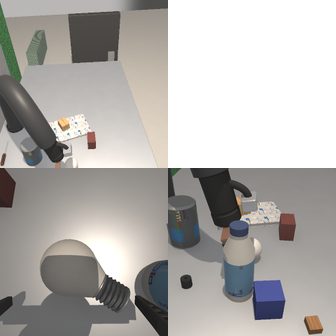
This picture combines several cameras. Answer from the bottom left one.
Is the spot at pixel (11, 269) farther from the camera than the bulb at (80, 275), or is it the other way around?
spot at pixel (11, 269)

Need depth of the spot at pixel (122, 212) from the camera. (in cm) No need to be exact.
14

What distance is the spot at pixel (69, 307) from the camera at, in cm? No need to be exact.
13

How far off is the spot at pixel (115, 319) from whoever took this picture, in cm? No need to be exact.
12

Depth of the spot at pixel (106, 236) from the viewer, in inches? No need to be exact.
5

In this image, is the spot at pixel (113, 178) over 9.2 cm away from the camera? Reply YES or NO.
YES

